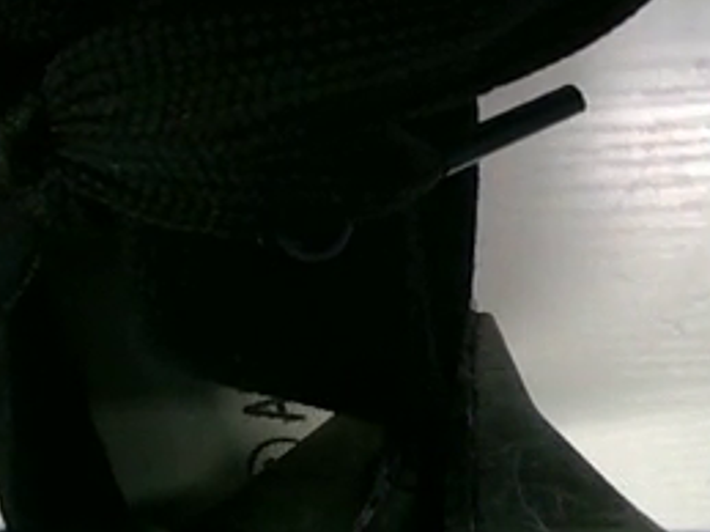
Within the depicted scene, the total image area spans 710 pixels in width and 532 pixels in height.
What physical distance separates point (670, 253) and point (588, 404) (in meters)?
0.04

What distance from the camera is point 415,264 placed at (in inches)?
4.27

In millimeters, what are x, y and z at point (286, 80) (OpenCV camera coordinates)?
(-6, -16, 93)

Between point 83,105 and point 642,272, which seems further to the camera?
point 642,272

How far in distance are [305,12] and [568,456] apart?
4.5cm

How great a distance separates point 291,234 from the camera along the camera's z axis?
101 mm

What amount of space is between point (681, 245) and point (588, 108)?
3.4cm

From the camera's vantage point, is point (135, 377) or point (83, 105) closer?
point (83, 105)

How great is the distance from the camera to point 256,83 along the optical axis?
9.3 cm

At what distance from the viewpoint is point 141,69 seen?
9.4cm

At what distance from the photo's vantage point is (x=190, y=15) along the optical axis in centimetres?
9.4

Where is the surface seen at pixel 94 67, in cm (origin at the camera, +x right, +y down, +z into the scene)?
(-2.2, -1.7, 9.5)

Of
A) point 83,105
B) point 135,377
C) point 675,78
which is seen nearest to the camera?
point 83,105

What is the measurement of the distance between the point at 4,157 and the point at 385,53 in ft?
0.11

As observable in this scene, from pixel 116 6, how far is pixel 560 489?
5.8 cm

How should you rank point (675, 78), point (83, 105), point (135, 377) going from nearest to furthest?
point (83, 105) < point (135, 377) < point (675, 78)

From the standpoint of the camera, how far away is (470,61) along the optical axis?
9.5 centimetres

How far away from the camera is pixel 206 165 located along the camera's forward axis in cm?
9.6

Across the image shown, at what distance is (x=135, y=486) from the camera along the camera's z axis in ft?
0.41

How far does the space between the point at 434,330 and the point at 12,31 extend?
0.05m

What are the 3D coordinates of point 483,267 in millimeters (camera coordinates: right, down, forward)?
(25, 0, 212)

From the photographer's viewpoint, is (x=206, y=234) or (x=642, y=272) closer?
(x=206, y=234)

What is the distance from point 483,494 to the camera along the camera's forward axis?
0.281ft
